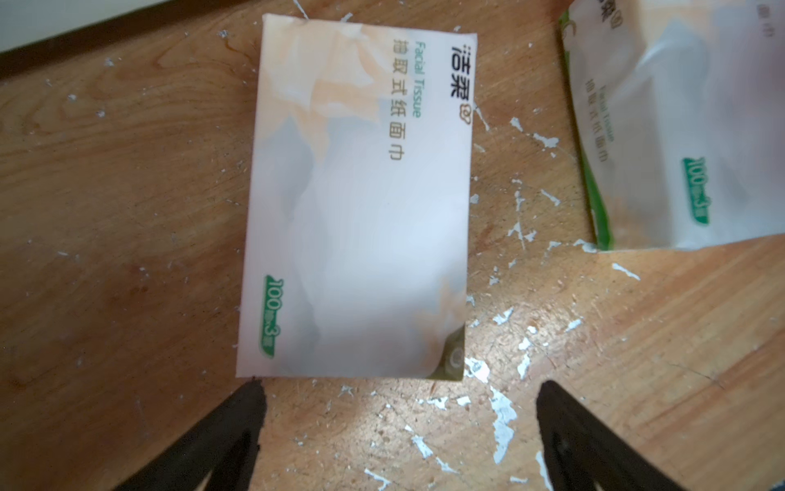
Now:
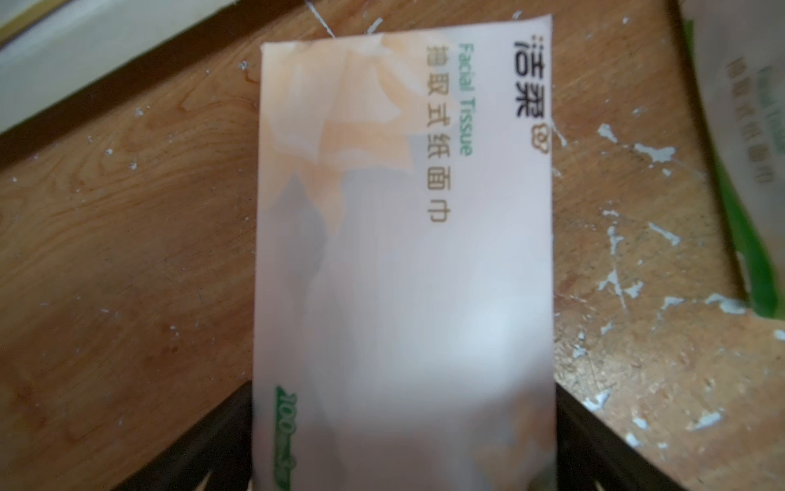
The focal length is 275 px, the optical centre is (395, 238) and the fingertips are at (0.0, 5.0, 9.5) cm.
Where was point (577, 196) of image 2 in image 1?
[495, 167]
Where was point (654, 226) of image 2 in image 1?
[544, 192]
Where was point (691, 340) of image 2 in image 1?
[564, 270]
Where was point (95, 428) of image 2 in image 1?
[48, 370]
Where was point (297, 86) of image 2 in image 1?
[295, 51]
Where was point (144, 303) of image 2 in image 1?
[110, 246]
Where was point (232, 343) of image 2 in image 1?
[206, 281]
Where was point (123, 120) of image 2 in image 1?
[90, 68]
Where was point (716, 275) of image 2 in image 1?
[580, 226]
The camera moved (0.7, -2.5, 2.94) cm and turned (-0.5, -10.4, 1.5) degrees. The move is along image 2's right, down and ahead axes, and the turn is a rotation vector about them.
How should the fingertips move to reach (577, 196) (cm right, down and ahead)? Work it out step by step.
Same point in image 1: (495, 167)
Lens distortion: small, but non-square pixels can throw off triangulation
Depth: about 11.9 cm
Right of the camera = (x - centre x) * depth / focal length = (577 - 395) * 11.9 / 275 = 7.9 cm
Down from the camera = (y - centre y) * depth / focal length = (196 - 238) * 11.9 / 275 = -1.8 cm
From the fingertips = (right, down, depth) - fingertips = (7.9, -1.8, 11.9) - (0.0, 5.0, 9.5) = (7.9, -6.8, 2.4) cm
Between the fingers? no
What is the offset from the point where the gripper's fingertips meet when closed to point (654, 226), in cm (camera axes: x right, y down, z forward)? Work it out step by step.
Same point in image 1: (544, 192)
Lens distortion: small
With the camera's turn undone = (544, 192) rotated by (0.5, 10.4, -1.5) degrees = (615, 178)
Shift in y = 178 - 226 = -48 px
Pixels from centre = 178 - 238 = -60 px
Depth = (focal length * move down - pixels from centre * move ahead) / shift = (275 * (-2.5) - (-60) * 2.94) / (-48) = (-687.5 - (-176.4)) / (-48) = -511.1 / (-48) = 10.6 cm
Right of the camera = (x - centre x) * depth / focal length = (654 - 395) * 10.6 / 275 = 10.0 cm
Down from the camera = (y - centre y) * depth / focal length = (226 - 238) * 10.6 / 275 = -0.5 cm
From the fingertips = (right, down, depth) - fingertips = (10.0, -0.5, 10.6) - (0.0, 5.0, 9.5) = (10.0, -5.5, 1.1) cm
Between the fingers? no
